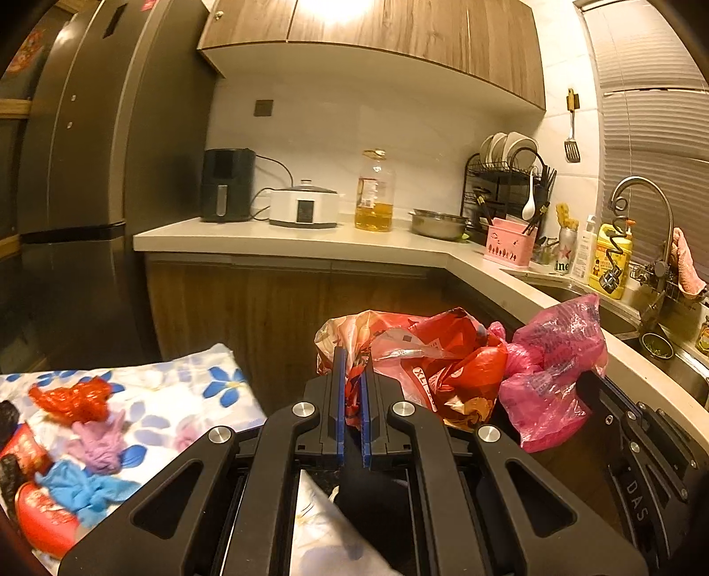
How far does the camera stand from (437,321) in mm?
126

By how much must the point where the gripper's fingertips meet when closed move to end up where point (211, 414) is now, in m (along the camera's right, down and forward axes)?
(-0.198, 0.139, 0.188)

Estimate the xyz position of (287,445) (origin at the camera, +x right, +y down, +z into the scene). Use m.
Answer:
(-0.017, 0.041, 0.062)

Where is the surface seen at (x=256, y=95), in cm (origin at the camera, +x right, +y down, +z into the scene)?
(-46.7, -93.9, 101.6)

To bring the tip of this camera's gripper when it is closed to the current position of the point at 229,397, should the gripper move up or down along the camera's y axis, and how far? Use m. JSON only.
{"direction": "down", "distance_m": 0.127}

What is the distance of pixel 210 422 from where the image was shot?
0.30 m

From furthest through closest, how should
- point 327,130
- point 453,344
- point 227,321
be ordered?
point 327,130, point 227,321, point 453,344

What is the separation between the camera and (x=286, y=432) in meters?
0.07

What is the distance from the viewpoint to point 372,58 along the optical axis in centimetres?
80.1

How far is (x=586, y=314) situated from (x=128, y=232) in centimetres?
98.5

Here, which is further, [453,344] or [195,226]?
[195,226]

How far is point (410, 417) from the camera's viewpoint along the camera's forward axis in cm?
7.2

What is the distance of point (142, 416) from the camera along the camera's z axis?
265 mm

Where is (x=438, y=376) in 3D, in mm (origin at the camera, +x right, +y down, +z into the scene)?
(40, 41, 120)

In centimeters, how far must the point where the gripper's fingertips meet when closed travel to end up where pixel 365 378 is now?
3.5

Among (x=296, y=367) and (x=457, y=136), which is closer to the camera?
(x=296, y=367)

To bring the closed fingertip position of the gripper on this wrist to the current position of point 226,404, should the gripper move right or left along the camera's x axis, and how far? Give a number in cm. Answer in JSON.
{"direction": "left", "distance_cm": 18.5}

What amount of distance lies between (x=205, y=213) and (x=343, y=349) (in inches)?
41.39

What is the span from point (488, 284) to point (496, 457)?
58.2cm

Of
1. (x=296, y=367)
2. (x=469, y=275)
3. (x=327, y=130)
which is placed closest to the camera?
(x=469, y=275)

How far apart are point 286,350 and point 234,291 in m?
0.25

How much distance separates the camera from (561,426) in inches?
4.39

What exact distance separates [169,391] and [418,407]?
42.2 centimetres

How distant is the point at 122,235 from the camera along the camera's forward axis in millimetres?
585

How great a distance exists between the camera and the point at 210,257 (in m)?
0.72

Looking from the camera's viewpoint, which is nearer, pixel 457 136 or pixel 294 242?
pixel 294 242

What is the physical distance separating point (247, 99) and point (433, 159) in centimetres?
97.9
